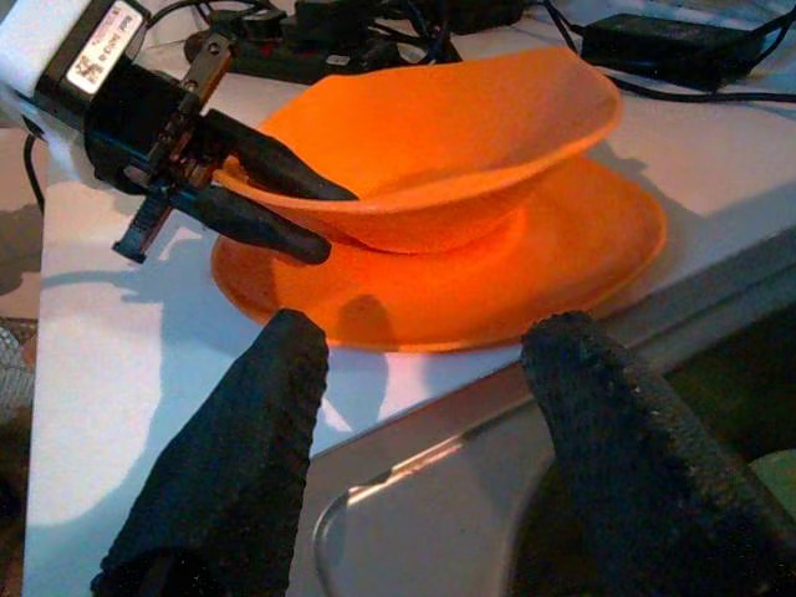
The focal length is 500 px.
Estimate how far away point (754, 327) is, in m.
0.221
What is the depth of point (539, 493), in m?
0.173
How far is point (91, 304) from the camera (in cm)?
27.1
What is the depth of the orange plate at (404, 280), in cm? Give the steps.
Actual span ≈ 20.2 cm
Edges: (250, 315), (664, 222)
Apparent span = √((664 − 250)² + (315 − 222)²) = 424 px
Depth = focal length × actual span / apparent span = 500 × 20.2 / 424 = 23.8 cm
